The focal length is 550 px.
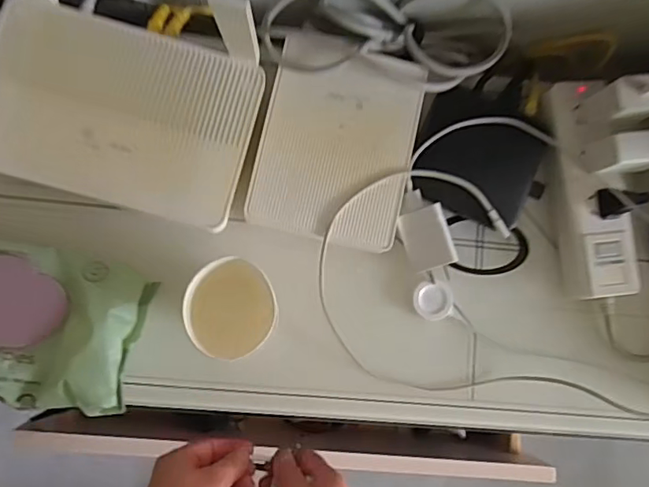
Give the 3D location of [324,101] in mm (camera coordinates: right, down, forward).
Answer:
(0, -124, 473)

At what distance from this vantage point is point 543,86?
51.2cm

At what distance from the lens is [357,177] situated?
0.47 metres

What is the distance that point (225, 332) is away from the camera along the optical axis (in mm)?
459

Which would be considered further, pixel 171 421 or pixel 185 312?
pixel 171 421

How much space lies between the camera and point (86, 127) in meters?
0.43

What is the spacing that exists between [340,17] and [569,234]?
11.04 inches

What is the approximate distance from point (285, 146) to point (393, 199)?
104 mm

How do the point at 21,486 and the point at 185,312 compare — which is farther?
the point at 21,486

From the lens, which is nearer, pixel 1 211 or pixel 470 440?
pixel 1 211

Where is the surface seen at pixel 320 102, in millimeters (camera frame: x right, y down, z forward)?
(-3, -123, 473)

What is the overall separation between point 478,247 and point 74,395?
363mm

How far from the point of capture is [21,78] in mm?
425

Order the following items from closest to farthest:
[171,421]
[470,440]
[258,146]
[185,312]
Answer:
[185,312] < [258,146] < [171,421] < [470,440]

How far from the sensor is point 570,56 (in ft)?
1.80

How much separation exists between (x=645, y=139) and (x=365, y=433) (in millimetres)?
468

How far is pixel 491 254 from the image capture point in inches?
20.24

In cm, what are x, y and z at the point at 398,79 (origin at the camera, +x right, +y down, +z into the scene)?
(6.4, -14.0, 46.8)

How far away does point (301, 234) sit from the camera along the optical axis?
0.47 meters

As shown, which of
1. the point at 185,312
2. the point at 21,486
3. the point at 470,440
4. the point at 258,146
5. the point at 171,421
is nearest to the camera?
the point at 185,312

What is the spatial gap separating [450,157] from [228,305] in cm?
27.3

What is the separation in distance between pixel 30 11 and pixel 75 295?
23.2 centimetres

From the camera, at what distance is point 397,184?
474mm
